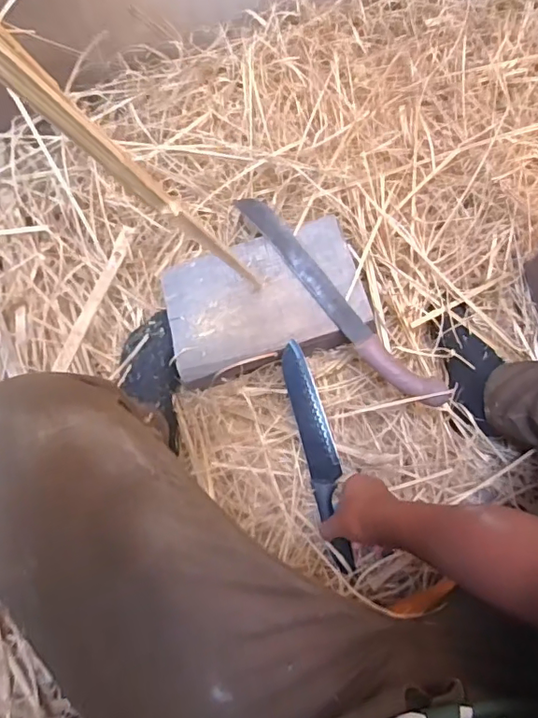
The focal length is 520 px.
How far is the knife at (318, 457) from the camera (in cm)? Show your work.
Opposite edges: (292, 342), (352, 573)
Real size across the view ~ 31.3 cm
Apparent size = sqrt((352 - 292)**2 + (573 - 342)**2) = 239 px
Depth = focal length * real size / apparent size = 520 * 31.3 / 239 = 68.1 cm
